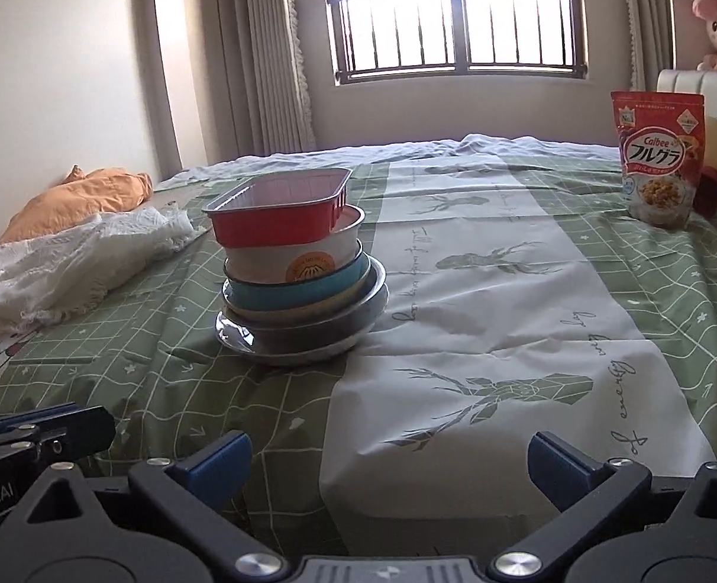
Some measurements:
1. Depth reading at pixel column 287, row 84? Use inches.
89.6 inches
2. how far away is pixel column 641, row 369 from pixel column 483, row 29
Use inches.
94.7 inches
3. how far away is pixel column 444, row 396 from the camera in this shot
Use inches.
13.1 inches
